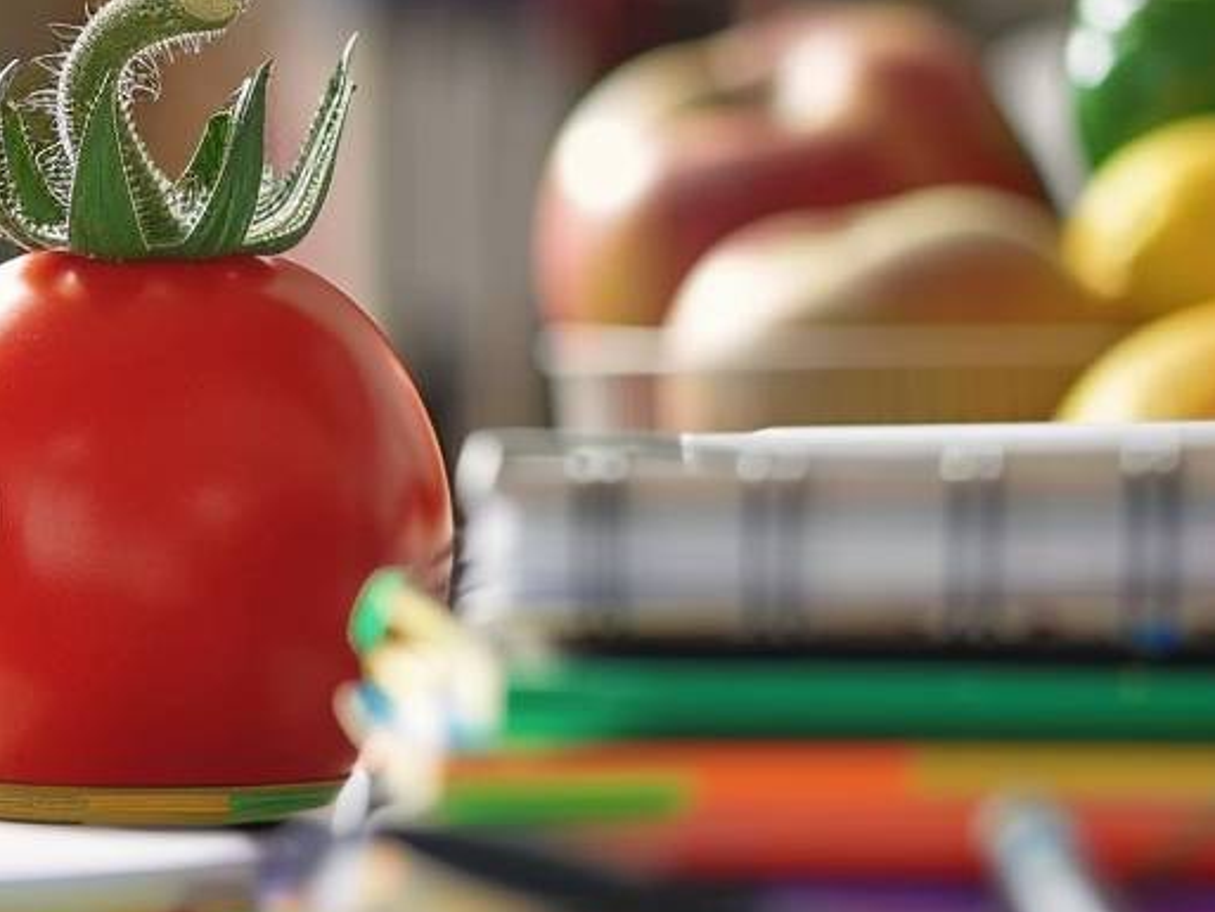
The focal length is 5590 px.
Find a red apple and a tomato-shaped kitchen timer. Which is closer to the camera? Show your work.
Red apple: at (759, 150), depth ≈ 99.9 cm
Tomato-shaped kitchen timer: at (131, 456), depth ≈ 68.7 cm
Compare the depths: 68.7 < 99.9
Answer: tomato-shaped kitchen timer
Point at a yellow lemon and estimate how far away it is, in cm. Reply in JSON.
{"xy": [1206, 209], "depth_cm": 88.8}
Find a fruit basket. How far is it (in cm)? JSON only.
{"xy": [815, 375], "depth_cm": 89.0}
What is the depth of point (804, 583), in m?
0.572
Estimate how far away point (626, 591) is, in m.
0.572
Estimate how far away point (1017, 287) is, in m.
0.897
